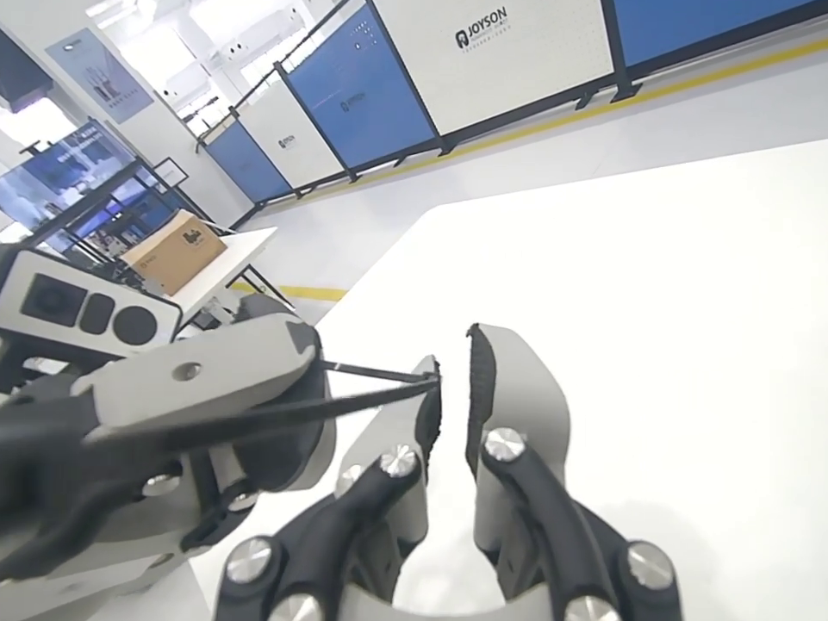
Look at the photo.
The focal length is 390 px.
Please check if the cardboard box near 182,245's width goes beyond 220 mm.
Yes.
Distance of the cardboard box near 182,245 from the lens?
About 141.4 cm.
